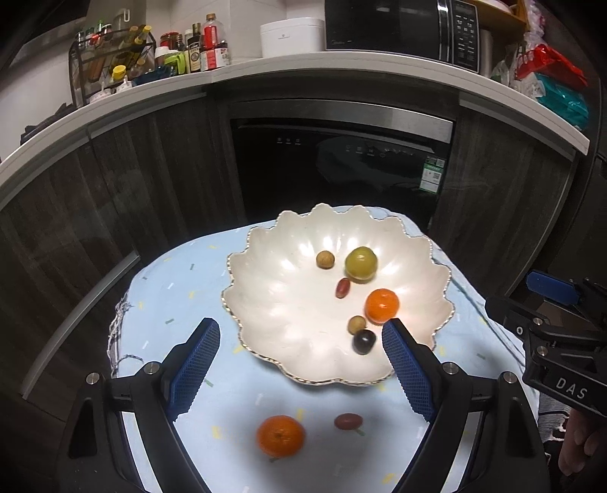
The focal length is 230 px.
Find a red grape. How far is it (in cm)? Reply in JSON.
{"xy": [348, 421], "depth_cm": 18.9}
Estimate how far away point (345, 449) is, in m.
0.174
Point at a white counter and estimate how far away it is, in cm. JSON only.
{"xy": [268, 64], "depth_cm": 39.6}
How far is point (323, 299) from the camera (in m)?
0.316
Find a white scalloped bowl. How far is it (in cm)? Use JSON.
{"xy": [273, 303], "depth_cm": 30.9}
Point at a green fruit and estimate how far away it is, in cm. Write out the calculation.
Pixel: (360, 264)
Edges: (361, 246), (361, 283)
Span in the image = 283 − 246 = 37 px
Real span ≈ 5.2 cm
Distance = focal length × real span ÷ span in the image = 230 × 5.2 ÷ 37 = 32.3 cm
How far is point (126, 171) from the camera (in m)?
0.404
